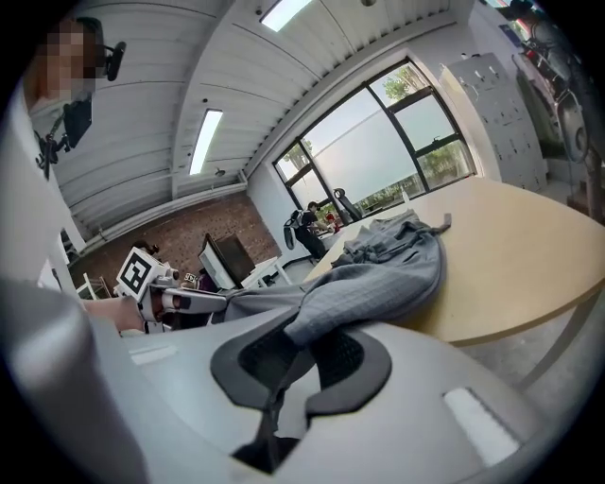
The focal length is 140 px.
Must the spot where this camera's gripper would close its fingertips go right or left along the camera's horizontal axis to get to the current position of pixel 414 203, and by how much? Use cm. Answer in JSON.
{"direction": "right", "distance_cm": 68.8}

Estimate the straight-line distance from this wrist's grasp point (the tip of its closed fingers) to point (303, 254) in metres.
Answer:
3.51

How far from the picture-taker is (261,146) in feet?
8.85

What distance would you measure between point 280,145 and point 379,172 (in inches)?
79.33

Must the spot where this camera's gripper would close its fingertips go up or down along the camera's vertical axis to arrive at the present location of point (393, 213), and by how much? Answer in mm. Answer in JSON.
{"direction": "up", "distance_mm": 218}

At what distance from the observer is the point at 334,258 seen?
700 mm

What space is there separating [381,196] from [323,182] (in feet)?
3.79

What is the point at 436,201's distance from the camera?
59.6 centimetres

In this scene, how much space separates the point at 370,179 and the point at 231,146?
264.2 centimetres

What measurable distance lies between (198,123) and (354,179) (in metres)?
2.65

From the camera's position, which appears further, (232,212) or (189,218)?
(232,212)

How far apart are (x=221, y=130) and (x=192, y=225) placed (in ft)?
6.39

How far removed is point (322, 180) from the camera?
277.3 centimetres

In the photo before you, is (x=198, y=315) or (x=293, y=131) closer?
(x=198, y=315)

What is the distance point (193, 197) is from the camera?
230.3 cm

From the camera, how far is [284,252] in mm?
4000

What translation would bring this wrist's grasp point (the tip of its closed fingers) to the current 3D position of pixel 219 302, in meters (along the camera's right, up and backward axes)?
(-0.136, -0.051, -0.091)

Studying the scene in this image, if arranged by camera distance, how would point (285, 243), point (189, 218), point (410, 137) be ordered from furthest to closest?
1. point (285, 243)
2. point (189, 218)
3. point (410, 137)

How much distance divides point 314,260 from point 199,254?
7.756 ft

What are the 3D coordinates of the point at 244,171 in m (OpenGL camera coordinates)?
(-1.631, 1.717, -3.283)

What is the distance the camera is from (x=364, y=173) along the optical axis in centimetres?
235.5

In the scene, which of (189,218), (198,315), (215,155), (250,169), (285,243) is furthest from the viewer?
(285,243)

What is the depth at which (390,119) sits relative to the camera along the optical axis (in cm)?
166.8

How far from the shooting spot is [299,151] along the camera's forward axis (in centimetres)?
278.5

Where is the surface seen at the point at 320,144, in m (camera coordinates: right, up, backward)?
(0.258, 1.861, -2.504)

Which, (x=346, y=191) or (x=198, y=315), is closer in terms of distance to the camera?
(x=198, y=315)

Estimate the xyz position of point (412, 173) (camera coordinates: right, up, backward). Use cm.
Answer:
(172.9, 107.1, -191.6)
